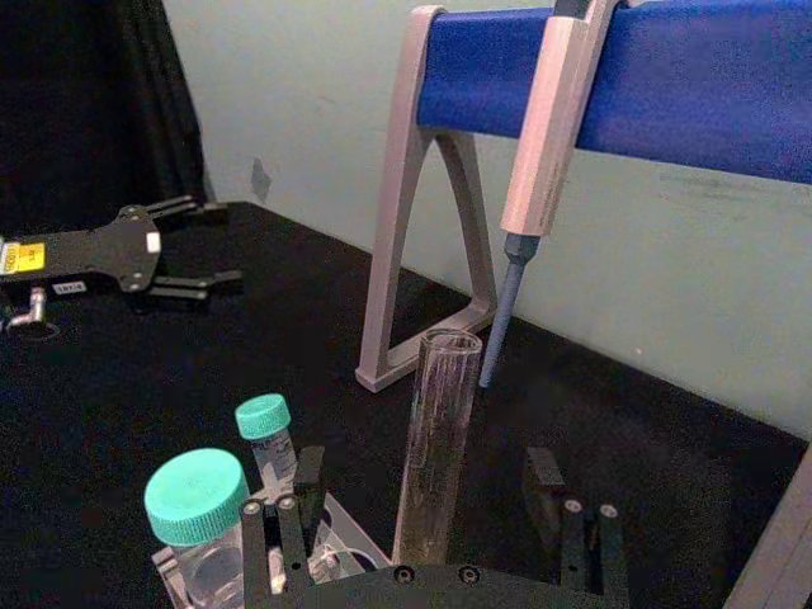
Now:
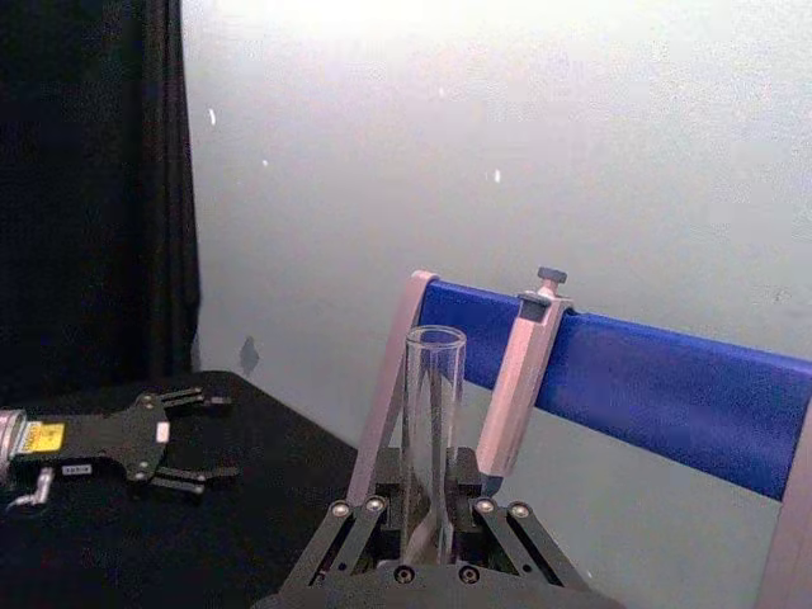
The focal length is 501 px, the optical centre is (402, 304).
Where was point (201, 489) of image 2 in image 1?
[203, 294]
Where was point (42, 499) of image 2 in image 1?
[37, 317]
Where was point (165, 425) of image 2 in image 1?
[155, 235]
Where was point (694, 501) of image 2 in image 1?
[768, 257]
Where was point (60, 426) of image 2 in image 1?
[40, 245]
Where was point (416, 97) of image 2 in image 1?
out of view
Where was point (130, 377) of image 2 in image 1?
hidden
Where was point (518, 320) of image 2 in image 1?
[551, 20]
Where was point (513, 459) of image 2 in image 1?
[550, 215]
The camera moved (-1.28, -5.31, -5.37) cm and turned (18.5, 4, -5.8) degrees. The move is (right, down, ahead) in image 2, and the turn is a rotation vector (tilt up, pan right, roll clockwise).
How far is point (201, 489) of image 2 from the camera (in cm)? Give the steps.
In image 1: (203, 294)
Lens distortion: small
Without the rotation = (203, 294) rotated by (-18.5, -4, 5.8) degrees = (145, 439)
Disparity in x = 145 - 201 = -56 px
Pixels from centre = 145 - 402 = -257 px
Depth = (focal length * move right - pixels from centre * move ahead) / disparity = (501 * (-1.28) - (-257) * (-5.37)) / (-56) = (-641.28 - 1380.09) / (-56) = -2021.37 / (-56) = 36.1 cm
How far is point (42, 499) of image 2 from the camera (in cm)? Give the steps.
In image 1: (37, 317)
Lens distortion: small
Without the rotation = (37, 317) rotated by (-18.5, -4, 5.8) degrees = (-49, 447)
Disparity in x = -49 - 42 = -91 px
Pixels from centre = -49 - 402 = -451 px
Depth = (focal length * move right - pixels from centre * move ahead) / disparity = (501 * (-1.28) - (-451) * (-5.37)) / (-91) = (-641.28 - 2421.87) / (-91) = -3063.15 / (-91) = 33.7 cm
